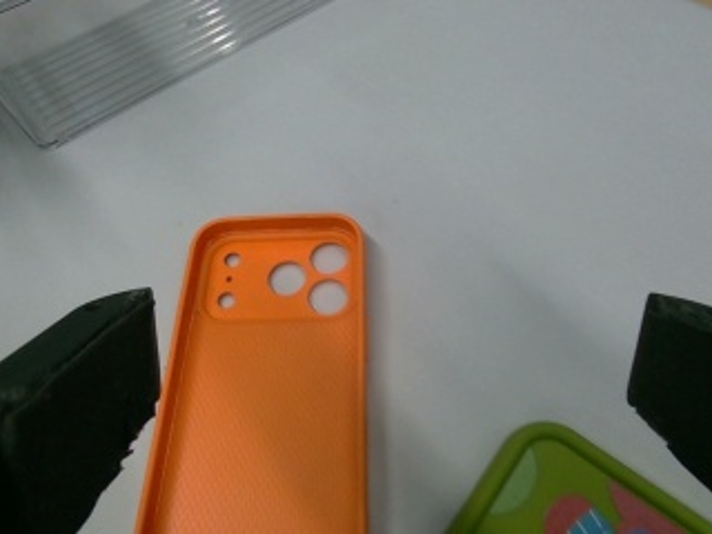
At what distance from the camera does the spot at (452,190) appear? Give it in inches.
8.9 inches
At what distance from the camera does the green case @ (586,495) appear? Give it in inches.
5.9 inches
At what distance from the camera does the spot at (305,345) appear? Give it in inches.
7.5 inches
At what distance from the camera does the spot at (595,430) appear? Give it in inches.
6.6 inches
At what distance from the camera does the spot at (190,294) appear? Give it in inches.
7.9 inches
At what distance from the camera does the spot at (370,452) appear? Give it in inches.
6.7 inches
